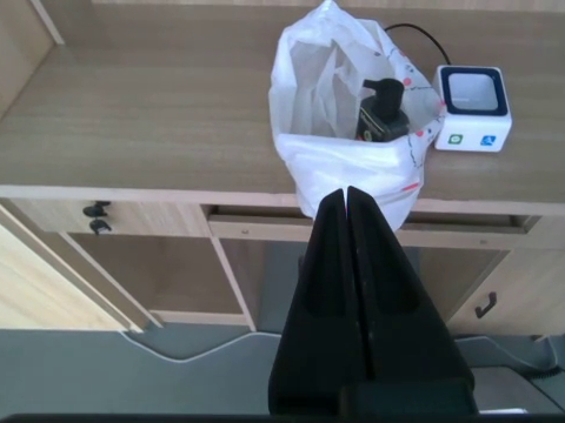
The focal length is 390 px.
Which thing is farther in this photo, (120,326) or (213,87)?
(120,326)

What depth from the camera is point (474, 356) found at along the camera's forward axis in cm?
107.8

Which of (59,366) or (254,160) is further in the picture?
(59,366)

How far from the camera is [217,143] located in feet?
1.970

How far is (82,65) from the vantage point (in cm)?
73.1

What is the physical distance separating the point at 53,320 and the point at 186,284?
34.0cm

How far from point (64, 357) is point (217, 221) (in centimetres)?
85.2

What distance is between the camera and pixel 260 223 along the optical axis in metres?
0.639

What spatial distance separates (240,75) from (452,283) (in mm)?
675

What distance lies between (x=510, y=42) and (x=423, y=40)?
165 millimetres

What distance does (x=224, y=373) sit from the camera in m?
1.109

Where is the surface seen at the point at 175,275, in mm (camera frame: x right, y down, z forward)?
(-307, 187, 1151)

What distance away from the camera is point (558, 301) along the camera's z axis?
0.814 metres

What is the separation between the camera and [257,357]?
1129 millimetres

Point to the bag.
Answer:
(336, 129)

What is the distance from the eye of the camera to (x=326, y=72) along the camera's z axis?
0.657 m

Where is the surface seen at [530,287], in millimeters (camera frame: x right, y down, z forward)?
(501, 154, 766)

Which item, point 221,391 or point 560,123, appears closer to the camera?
point 560,123
